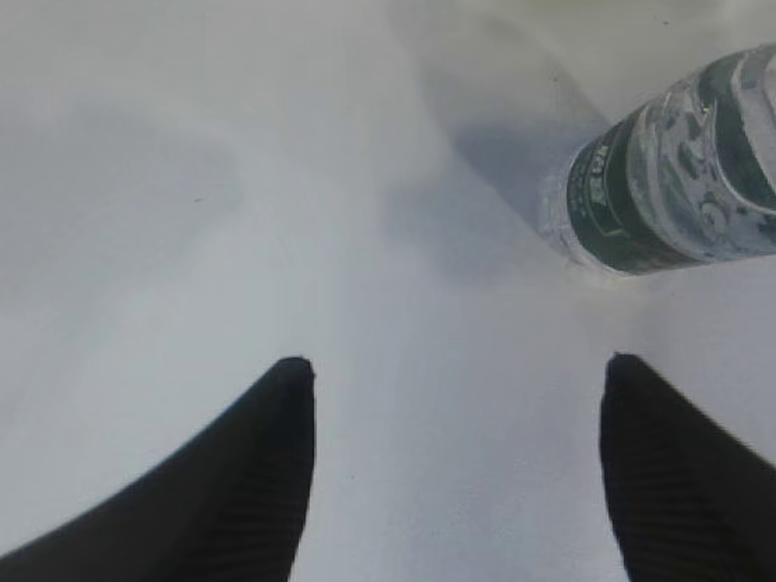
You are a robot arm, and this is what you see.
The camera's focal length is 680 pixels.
**Question:** How much further along its pointing direction must the tool tip go to reach the level of the bottle near (764,150)? Answer in a sentence.
**Answer:** Along the tool axis, the bottle near (764,150) sits beyond the tool tip by 6.5 cm.

**Question:** Move the jaws to point at the bottle near (764,150): how far each way? Answer in a sentence.
**Answer:** The in-plane displacement between the gripper axis and the bottle near (764,150) amounts to 7.5 cm to the right and 2.9 cm up.

